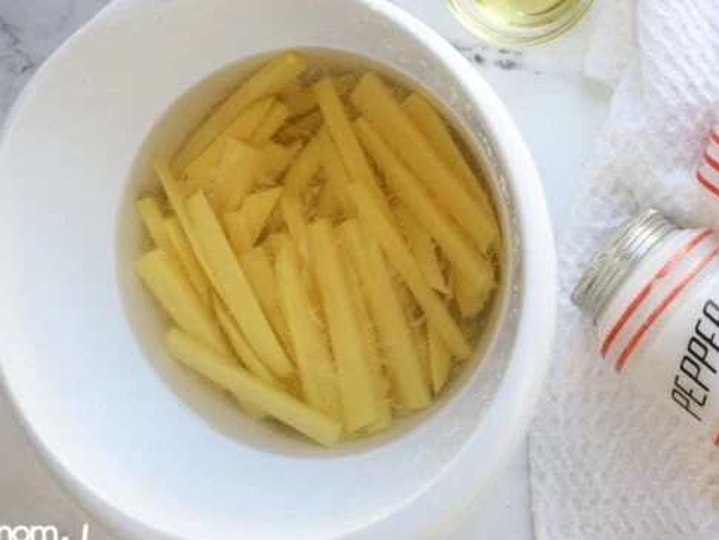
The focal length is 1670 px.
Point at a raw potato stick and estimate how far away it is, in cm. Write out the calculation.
Pixel: (343, 330)
Edge pixels: (319, 221), (365, 426)
Size in the image = √((365 − 319)² + (426 − 221)²) = 210 px
Real size ≈ 8.3 cm
Depth = focal length × real size / size in the image = 1670 × 8.3 / 210 = 66.0 cm
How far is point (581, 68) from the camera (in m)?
0.71
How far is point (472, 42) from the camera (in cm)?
71.1
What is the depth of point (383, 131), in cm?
67.0
